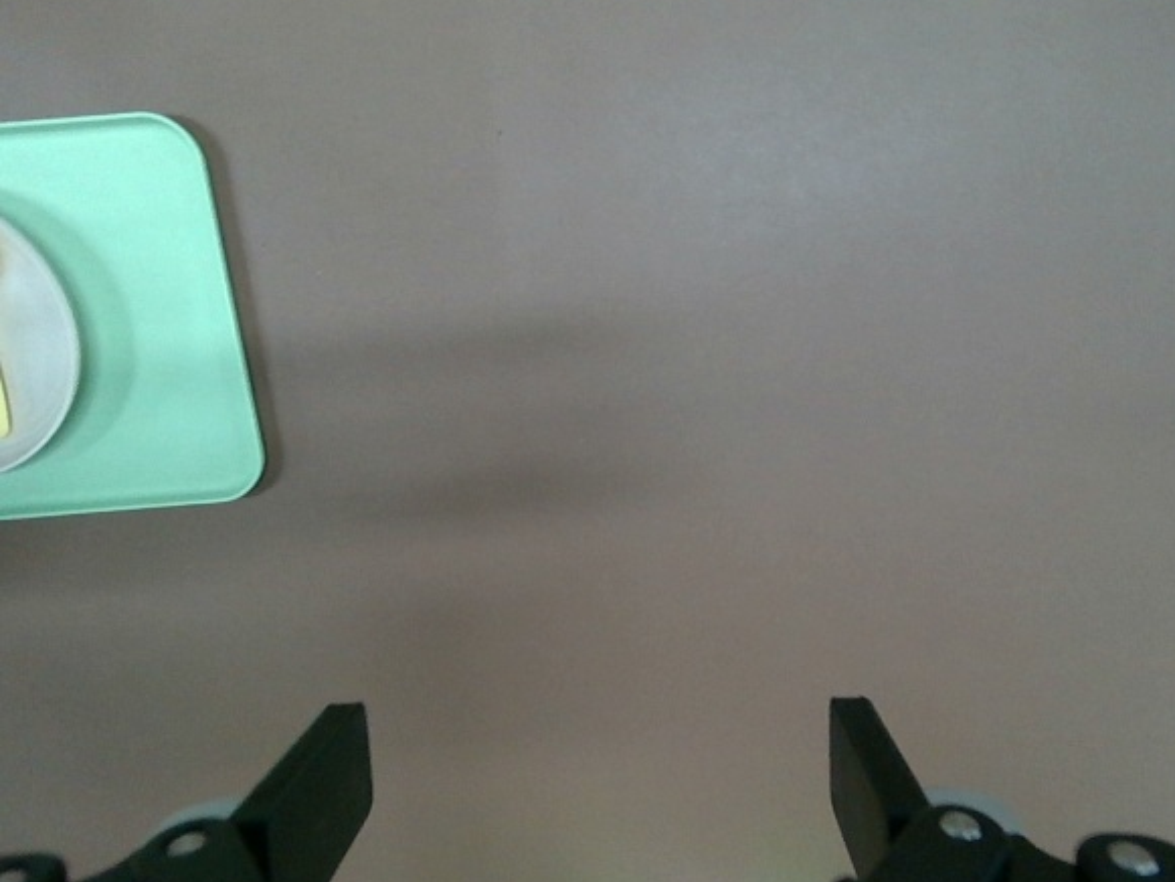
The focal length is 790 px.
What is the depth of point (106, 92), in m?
0.51
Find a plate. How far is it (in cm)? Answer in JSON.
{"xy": [37, 326], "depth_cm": 53.5}
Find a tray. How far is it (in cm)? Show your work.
Pixel: (110, 191)
Edge pixels: (102, 115), (134, 508)
Size in the image = √((134 − 102)² + (508 − 115)²) = 394 px
Physical size ≈ 27.1 cm
Distance from the camera = focal length × physical size / size in the image = 790 × 27.1 / 394 = 54.3 cm
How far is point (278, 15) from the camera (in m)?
0.50
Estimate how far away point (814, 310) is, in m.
0.54
